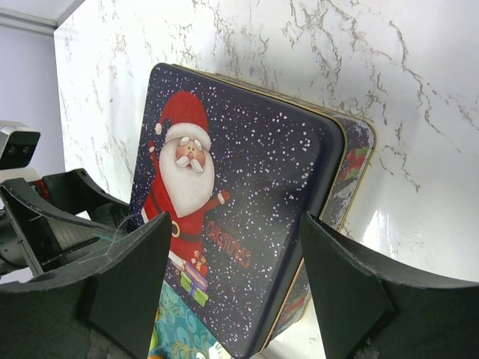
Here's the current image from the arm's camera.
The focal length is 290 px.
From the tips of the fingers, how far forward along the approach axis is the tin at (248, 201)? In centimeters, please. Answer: 2
